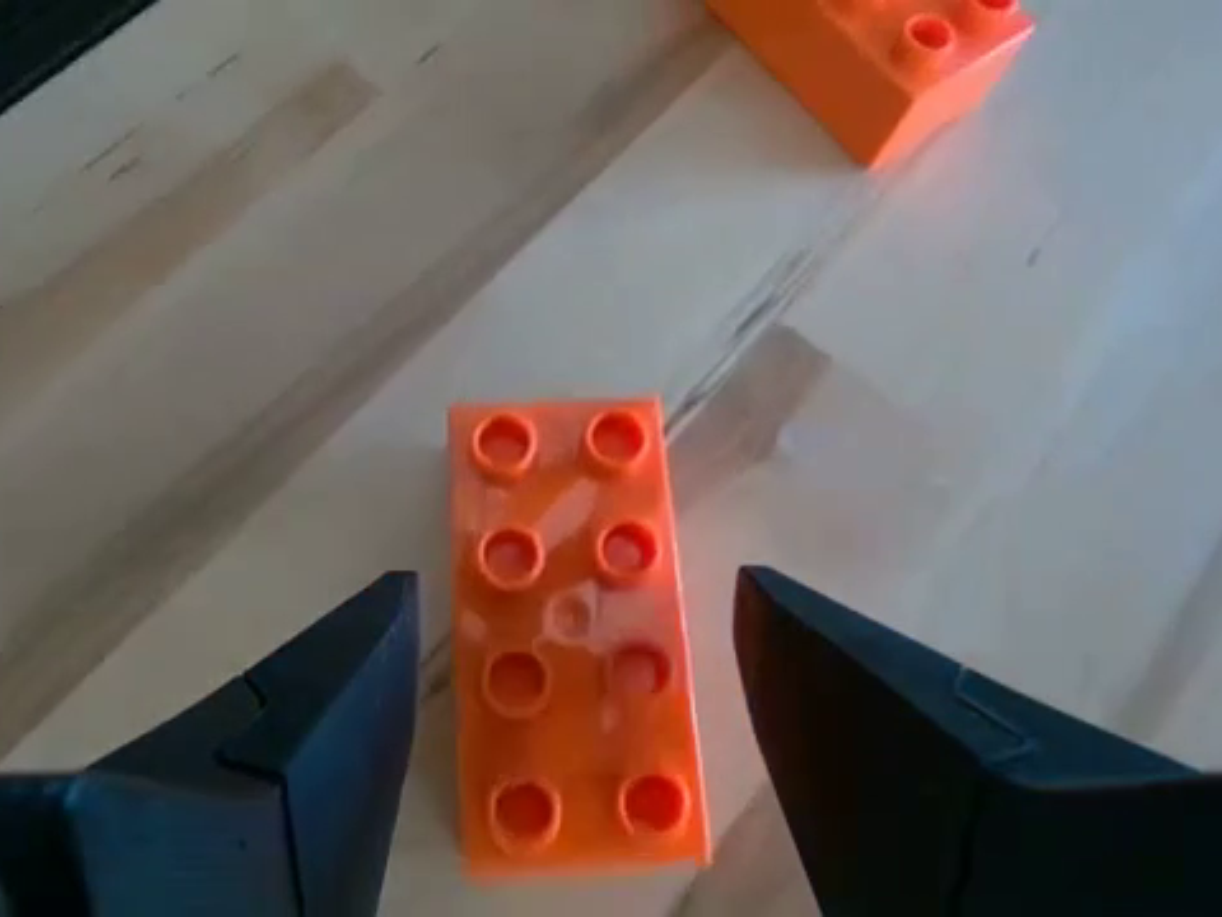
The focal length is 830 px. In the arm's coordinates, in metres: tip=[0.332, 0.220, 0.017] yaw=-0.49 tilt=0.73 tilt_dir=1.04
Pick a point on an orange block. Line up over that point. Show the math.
Orange block: pixel (579, 752)
Spot straight below the gripper: (579, 614)
Offset right in the picture ≈ 0.000 m
Offset up in the picture ≈ -0.019 m
Picture right, in the arm's axes = (cos(yaw), sin(yaw)) = (cos(-0.49), sin(-0.49)) = (0.882, -0.471)
Picture up, in the arm's axes = (-sin(yaw), cos(yaw)) = (0.471, 0.882)
Move = offset right * picture right + offset up * picture up = 0.000 * (0.882, -0.471) + (-0.019) * (0.471, 0.882) = (-0.009, -0.017) m
Goal = tip + move = (0.332, 0.220) + (-0.009, -0.017) = (0.323, 0.203) m
Length of the move = sqrt((-0.009)^2 + (-0.017)^2) = 0.019 m
Lined up before moving (within 0.02 m)? 0.019 < 0.02, so yes
